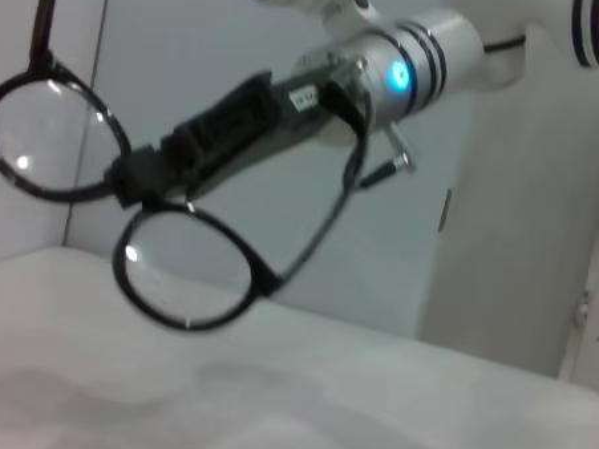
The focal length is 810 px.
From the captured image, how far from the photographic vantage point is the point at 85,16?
81.0 cm

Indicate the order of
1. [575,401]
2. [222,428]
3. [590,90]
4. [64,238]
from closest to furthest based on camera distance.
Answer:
[222,428] < [575,401] < [64,238] < [590,90]

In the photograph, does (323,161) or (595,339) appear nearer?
(323,161)

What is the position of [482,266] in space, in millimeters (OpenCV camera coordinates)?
(396, 91, 1740)

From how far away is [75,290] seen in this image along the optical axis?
74.5 centimetres

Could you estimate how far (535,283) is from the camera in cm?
178.6

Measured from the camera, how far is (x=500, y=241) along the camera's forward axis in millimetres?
1731

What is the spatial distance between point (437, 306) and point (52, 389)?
4.220 feet

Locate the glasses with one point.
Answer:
[181,266]

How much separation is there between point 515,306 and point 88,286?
1.24 m

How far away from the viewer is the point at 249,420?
55.7 cm

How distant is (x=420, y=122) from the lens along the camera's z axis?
788 mm

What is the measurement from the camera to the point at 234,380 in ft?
2.03

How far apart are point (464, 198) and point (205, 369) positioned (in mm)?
1150

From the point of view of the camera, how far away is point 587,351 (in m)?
1.84

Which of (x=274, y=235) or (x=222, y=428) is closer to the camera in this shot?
(x=222, y=428)

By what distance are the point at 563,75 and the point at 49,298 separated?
1281 millimetres

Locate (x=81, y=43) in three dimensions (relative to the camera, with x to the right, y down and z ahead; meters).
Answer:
(-0.218, -0.182, 0.818)
